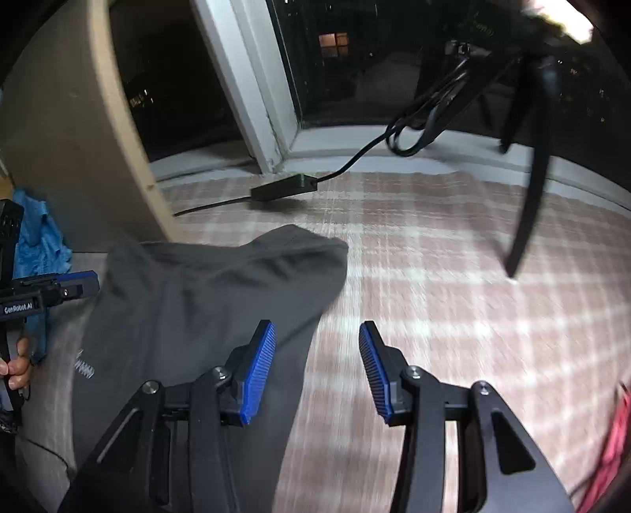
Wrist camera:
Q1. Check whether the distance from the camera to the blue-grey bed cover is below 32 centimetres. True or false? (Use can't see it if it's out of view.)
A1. can't see it

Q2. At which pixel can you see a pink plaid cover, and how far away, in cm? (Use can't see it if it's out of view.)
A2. (x=434, y=296), 15 centimetres

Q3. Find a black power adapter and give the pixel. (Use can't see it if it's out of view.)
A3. (x=284, y=188)

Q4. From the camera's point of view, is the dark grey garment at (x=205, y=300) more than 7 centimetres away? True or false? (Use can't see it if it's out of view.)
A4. True.

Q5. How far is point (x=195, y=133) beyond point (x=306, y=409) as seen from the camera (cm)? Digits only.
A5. 15

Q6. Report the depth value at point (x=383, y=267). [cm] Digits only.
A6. 17

